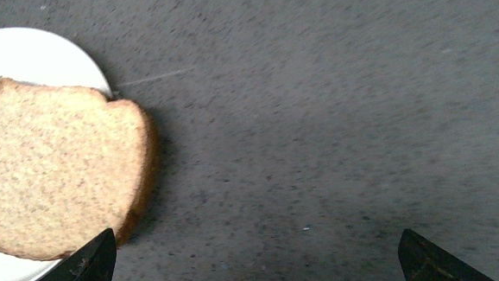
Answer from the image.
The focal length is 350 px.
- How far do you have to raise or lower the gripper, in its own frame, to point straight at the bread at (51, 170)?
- Down 1.4 in
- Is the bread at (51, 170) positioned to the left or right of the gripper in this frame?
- Left
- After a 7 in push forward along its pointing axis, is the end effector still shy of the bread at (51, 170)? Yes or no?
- No
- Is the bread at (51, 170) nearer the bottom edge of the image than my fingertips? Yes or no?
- No
